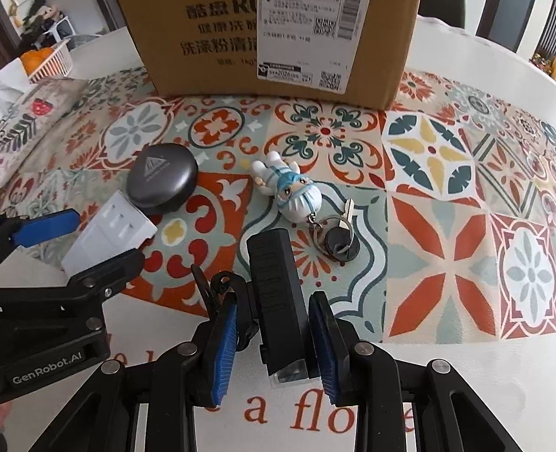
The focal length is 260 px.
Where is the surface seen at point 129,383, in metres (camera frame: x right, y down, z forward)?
(-0.045, 0.047, 0.058)

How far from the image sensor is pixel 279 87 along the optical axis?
0.676 ft

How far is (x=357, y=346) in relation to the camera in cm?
7.4

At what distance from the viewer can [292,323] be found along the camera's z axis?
99 millimetres

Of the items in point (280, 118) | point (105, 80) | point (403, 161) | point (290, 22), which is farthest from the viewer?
point (105, 80)

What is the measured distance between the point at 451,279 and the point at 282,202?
0.396ft

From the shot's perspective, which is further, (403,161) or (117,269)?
(403,161)

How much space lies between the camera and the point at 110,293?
4.30 inches

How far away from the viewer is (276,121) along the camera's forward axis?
0.206 metres

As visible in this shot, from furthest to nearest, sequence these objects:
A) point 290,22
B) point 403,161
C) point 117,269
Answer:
point 403,161 > point 290,22 > point 117,269

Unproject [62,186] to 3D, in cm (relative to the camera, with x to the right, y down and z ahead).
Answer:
(-22.5, -4.3, 20.3)

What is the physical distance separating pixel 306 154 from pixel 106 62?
0.445 metres

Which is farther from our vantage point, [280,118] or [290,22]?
[280,118]

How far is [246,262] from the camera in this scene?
156mm

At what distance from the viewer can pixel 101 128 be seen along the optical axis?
0.234m

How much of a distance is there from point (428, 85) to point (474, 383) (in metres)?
0.290

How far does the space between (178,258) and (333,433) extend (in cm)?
14.3

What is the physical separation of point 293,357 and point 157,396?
5.5 centimetres

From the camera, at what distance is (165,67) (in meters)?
0.198

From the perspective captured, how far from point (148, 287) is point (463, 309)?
0.206 meters

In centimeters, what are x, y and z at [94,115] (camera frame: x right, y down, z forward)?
(-23.3, -14.3, 25.1)

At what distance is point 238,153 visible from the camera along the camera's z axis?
0.194 meters
